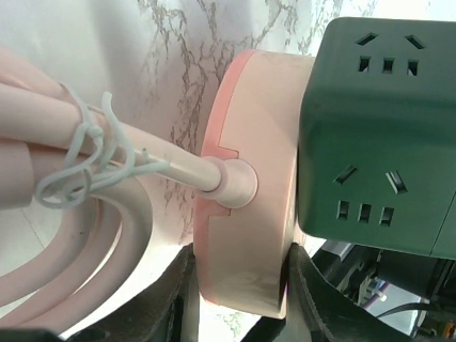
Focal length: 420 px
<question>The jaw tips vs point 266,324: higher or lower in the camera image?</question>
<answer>higher</answer>
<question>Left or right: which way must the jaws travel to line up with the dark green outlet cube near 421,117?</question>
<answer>right</answer>
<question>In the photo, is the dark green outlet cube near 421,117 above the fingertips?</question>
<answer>yes</answer>
